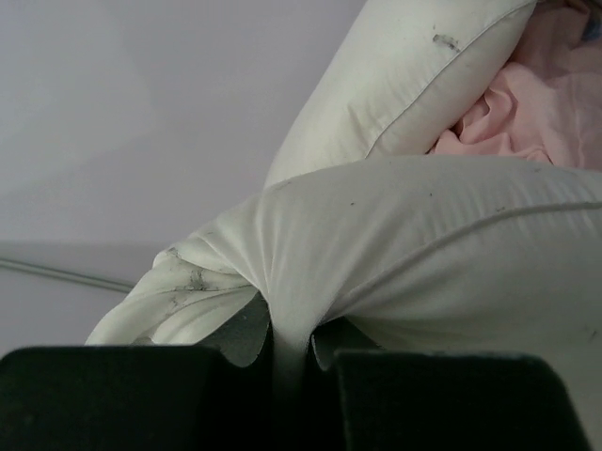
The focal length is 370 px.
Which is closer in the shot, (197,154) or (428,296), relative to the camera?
(428,296)

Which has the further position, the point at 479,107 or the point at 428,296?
the point at 479,107

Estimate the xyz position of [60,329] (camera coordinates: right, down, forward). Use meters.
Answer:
(-0.694, 0.291, 1.052)

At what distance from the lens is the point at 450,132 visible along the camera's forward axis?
1.616 feet

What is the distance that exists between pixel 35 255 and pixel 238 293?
3.994 ft

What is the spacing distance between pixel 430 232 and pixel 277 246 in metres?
0.05

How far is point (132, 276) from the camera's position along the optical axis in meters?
1.20

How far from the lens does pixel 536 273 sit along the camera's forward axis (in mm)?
123

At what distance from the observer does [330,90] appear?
524 millimetres

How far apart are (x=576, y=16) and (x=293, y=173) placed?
41.1 centimetres

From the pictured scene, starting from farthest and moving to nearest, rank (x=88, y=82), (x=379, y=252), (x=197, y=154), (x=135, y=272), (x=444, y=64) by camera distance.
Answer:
(x=135, y=272) → (x=197, y=154) → (x=88, y=82) → (x=444, y=64) → (x=379, y=252)

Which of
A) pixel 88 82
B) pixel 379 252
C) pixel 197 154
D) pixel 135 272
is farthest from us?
pixel 135 272

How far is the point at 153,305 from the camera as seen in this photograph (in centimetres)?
13.9

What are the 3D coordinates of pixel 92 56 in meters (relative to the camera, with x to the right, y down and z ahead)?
(-0.391, -0.323, 0.684)

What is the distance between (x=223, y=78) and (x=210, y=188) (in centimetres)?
29.9

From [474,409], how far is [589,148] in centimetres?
41.9

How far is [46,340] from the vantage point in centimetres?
101.6

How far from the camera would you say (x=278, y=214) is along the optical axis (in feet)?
0.41

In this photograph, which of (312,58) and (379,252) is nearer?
(379,252)

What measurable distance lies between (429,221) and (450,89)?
37.9cm

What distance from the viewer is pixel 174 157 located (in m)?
0.87

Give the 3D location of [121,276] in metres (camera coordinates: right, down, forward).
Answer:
(-0.582, 0.157, 1.192)

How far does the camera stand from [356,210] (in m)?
0.12
